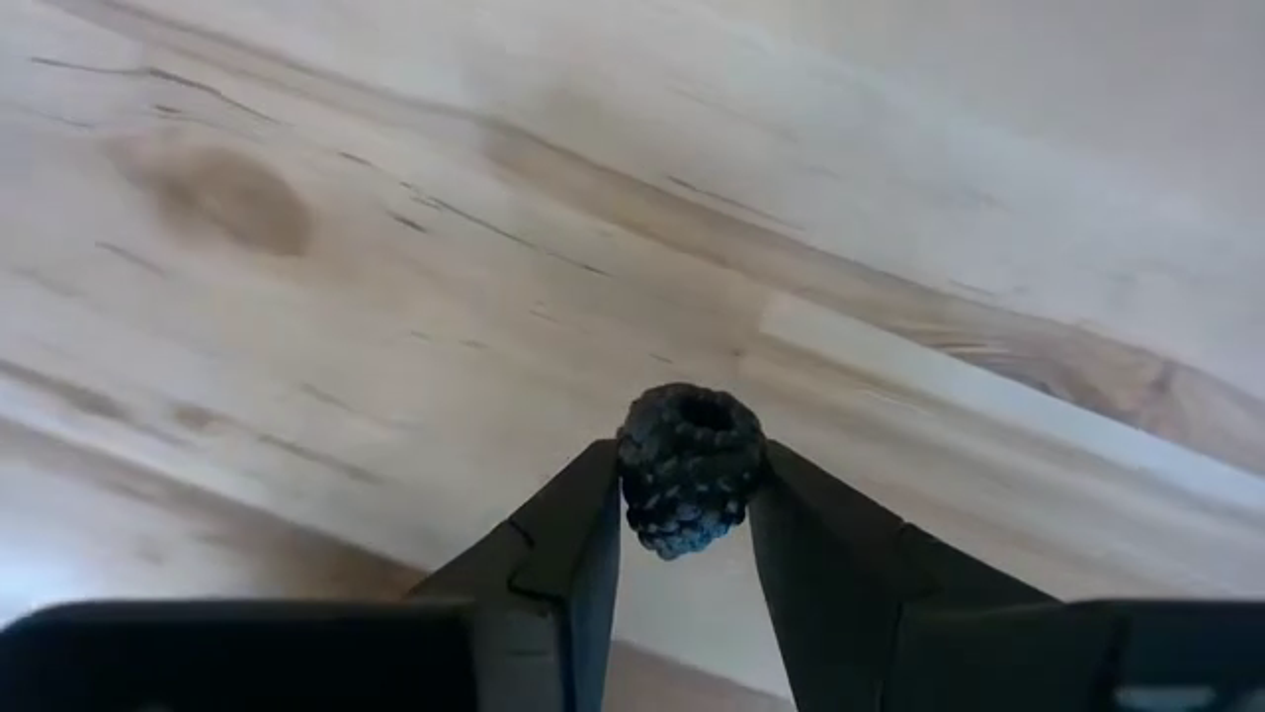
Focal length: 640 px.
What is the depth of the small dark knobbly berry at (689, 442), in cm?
9.8
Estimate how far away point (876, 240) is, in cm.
12.2
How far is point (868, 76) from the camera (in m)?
0.116
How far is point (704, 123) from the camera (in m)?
0.118
